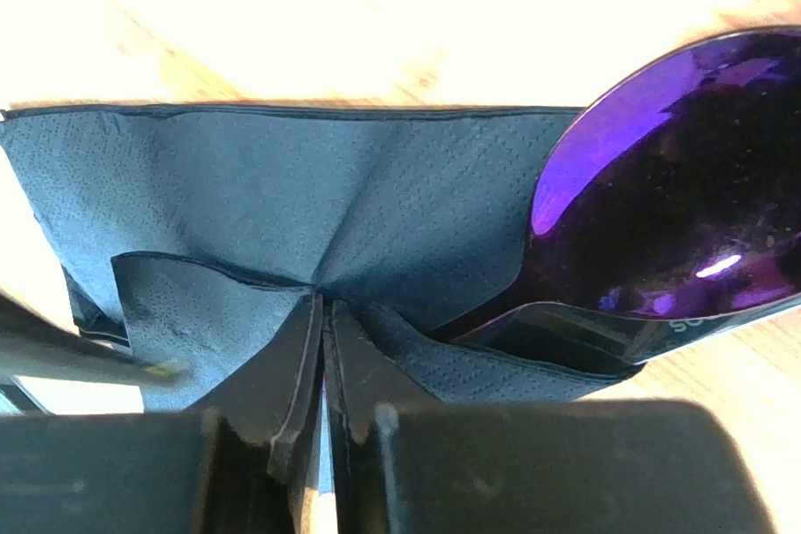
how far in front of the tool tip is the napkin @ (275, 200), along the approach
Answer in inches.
0.6 in

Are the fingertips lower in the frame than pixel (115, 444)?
No

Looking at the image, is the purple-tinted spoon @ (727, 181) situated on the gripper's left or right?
Right

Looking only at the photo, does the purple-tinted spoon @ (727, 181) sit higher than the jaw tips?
Yes

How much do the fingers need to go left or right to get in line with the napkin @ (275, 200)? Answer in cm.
1.2 cm to the left

